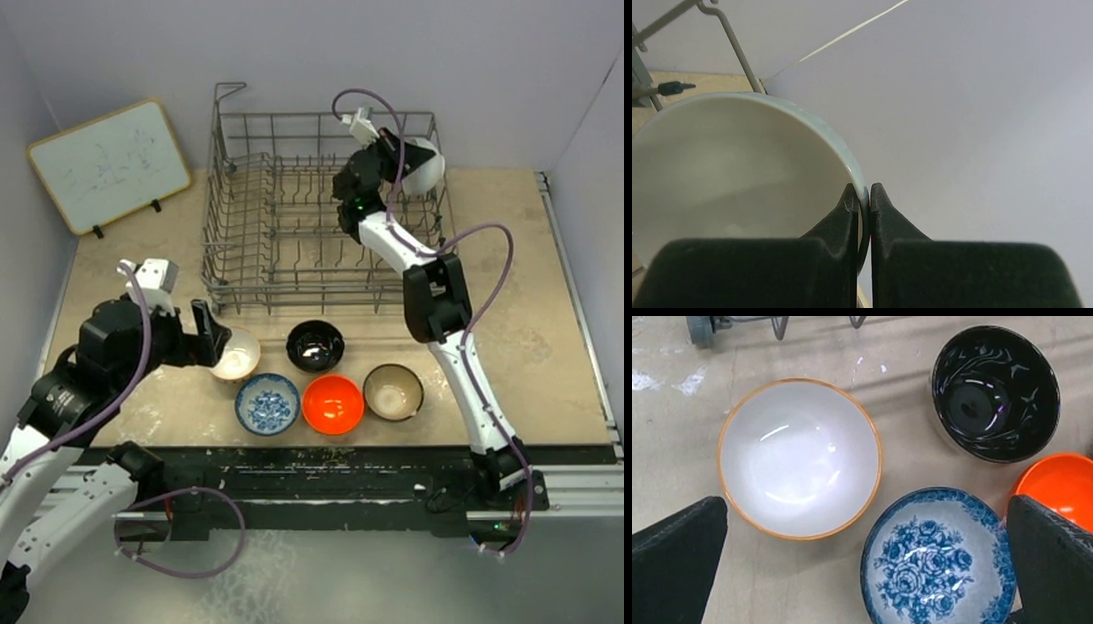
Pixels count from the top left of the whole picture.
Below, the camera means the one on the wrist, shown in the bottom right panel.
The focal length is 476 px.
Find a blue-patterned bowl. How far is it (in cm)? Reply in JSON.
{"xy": [938, 573], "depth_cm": 38.1}
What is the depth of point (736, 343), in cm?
38.1
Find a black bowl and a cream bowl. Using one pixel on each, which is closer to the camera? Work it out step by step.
Black bowl: at (995, 396), depth ≈ 42.3 cm
Cream bowl: at (799, 458), depth ≈ 36.1 cm
Compare the depths: 36.1 < 42.3
Closer: cream bowl
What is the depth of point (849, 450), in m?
0.361
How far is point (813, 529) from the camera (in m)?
0.326
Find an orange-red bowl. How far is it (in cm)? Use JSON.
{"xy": [1074, 496], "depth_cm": 40.6}
